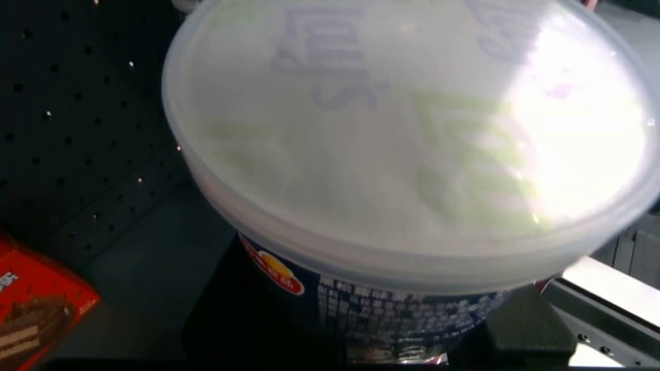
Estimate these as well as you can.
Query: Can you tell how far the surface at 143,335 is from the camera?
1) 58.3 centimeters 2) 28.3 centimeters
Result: 2) 28.3 centimeters
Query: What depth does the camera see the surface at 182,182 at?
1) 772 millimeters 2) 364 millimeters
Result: 2) 364 millimeters
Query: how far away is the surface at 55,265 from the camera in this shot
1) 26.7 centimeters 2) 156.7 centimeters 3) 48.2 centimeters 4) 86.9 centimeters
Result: 1) 26.7 centimeters
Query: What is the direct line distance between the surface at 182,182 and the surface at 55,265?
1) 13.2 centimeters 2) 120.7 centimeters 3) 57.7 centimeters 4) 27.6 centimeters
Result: 1) 13.2 centimeters
